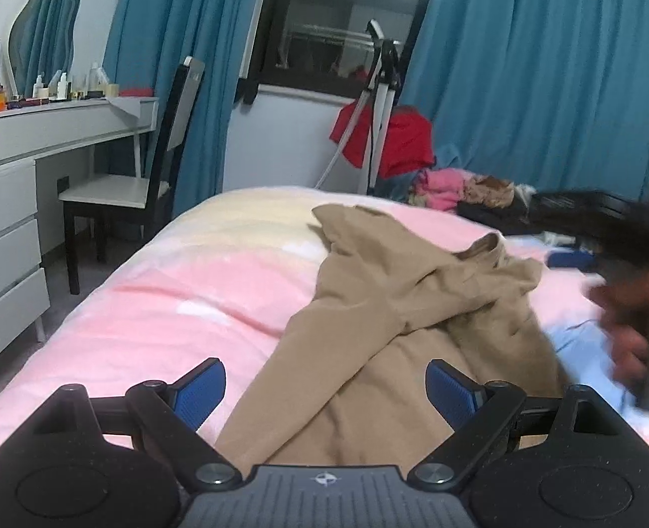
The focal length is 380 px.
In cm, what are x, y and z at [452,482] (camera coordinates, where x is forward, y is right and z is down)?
(5.6, 2.3, 3.9)

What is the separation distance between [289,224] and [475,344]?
30.1 cm

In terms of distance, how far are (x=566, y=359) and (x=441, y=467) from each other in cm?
42.3

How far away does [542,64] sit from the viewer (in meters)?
1.403

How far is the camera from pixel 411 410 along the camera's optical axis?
0.248m

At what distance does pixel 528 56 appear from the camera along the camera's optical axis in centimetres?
140.8

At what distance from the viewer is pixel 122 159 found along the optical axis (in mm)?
1592

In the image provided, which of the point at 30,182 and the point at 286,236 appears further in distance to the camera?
the point at 30,182

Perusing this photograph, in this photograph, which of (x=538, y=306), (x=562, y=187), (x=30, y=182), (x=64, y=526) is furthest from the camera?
(x=562, y=187)

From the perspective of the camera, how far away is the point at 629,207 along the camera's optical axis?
190 mm

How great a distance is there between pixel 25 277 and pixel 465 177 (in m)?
1.686

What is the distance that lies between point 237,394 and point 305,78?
1746mm

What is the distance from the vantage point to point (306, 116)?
165.1cm

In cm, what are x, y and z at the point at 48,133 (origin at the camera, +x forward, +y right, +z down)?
(83.7, -81.5, -39.2)

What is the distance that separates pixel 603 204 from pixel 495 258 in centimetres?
29.6

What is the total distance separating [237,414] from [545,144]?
191.0 centimetres

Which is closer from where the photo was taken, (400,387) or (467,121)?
(400,387)

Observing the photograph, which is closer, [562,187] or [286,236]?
[286,236]

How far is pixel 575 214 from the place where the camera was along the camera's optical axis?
0.229m

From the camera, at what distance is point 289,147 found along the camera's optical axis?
1.702m

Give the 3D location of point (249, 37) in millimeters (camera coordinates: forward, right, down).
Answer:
(1544, -360, -1087)

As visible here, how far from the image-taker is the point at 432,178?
1.459 meters

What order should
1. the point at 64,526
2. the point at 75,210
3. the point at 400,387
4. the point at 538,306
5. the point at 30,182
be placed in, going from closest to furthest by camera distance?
the point at 64,526 → the point at 400,387 → the point at 538,306 → the point at 30,182 → the point at 75,210
